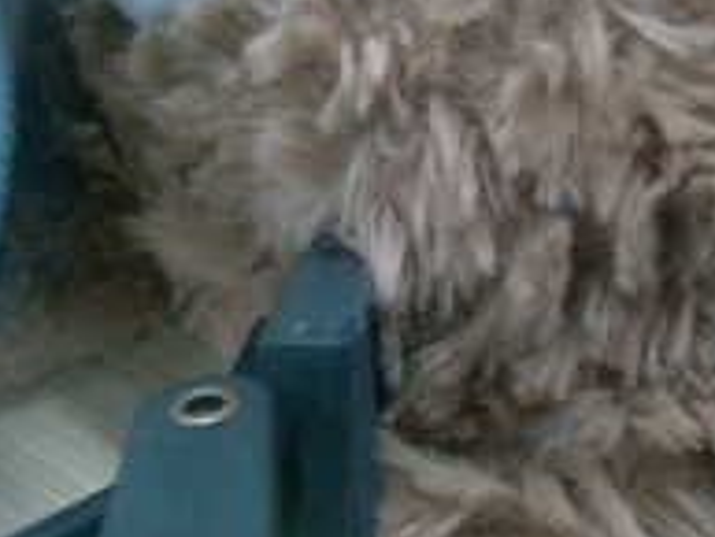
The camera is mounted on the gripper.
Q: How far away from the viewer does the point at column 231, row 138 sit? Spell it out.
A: nine centimetres
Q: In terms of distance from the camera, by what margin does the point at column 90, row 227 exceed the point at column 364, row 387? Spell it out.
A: seven centimetres
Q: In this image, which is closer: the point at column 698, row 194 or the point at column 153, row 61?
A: the point at column 698, row 194
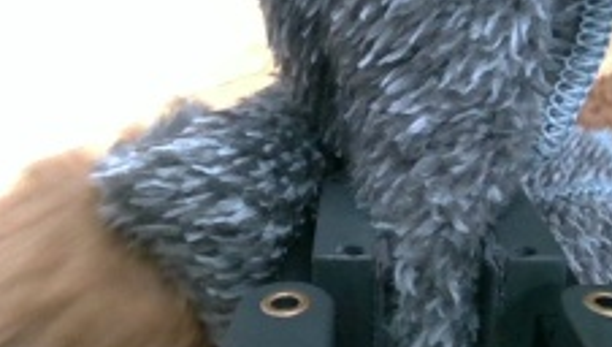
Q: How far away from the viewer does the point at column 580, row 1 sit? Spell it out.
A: eleven centimetres
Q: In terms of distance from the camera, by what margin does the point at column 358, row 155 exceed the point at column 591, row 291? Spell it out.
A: two centimetres
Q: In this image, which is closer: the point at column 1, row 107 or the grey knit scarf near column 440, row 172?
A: the grey knit scarf near column 440, row 172
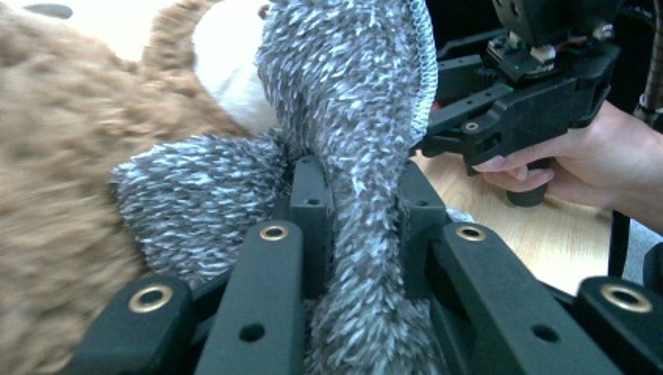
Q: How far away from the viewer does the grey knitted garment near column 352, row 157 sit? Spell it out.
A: nine centimetres
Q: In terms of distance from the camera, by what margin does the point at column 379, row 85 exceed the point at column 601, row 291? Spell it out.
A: four centimetres
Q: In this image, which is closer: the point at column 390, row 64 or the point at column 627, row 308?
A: the point at column 627, row 308
